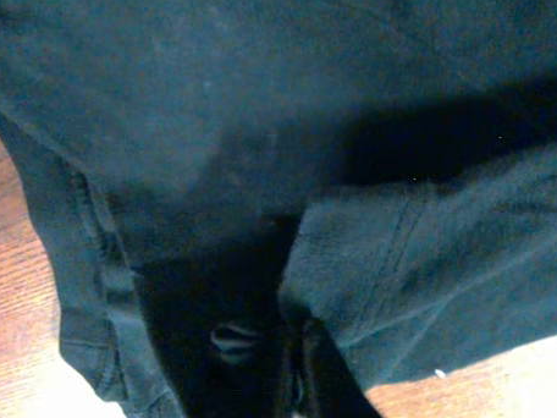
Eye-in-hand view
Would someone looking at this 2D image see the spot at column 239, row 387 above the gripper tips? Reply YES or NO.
NO
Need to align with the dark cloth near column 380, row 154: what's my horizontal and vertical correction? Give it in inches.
1 inch right / 1 inch up
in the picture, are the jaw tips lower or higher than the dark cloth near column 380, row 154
lower
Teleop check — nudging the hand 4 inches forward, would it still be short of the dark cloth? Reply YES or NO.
NO
